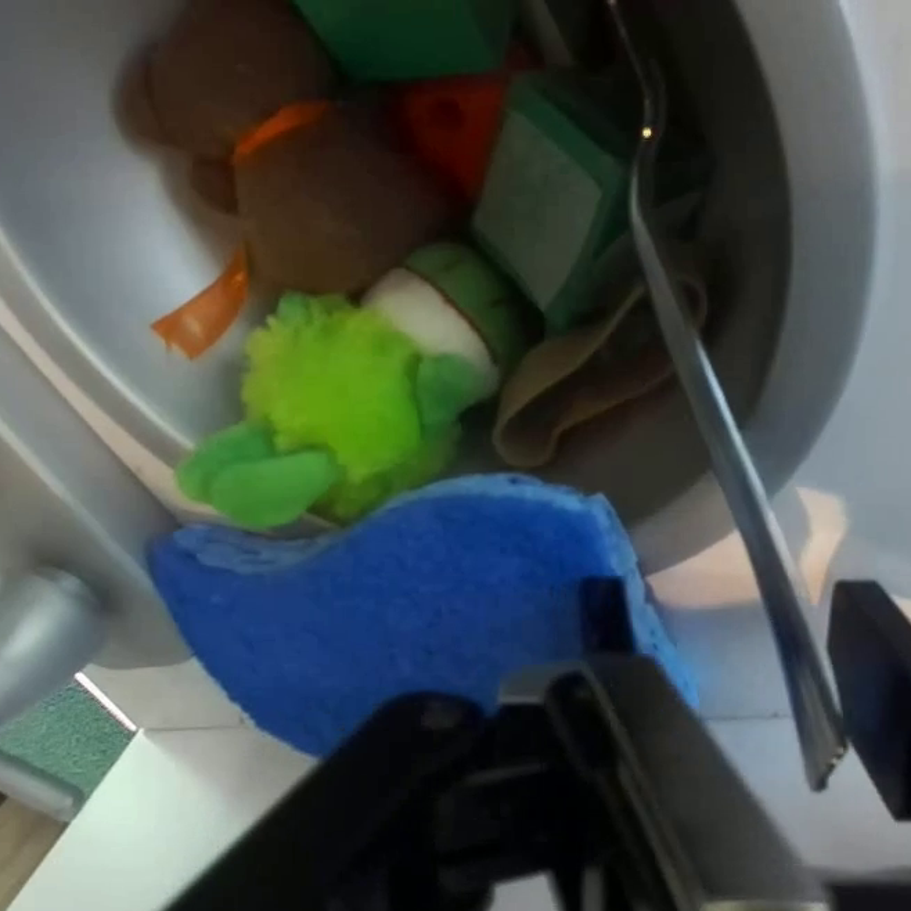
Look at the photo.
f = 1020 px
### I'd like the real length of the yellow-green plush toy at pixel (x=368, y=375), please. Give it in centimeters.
6.8

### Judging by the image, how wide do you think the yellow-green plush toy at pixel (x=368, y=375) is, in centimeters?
4.6

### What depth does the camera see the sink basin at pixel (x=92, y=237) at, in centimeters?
19.7

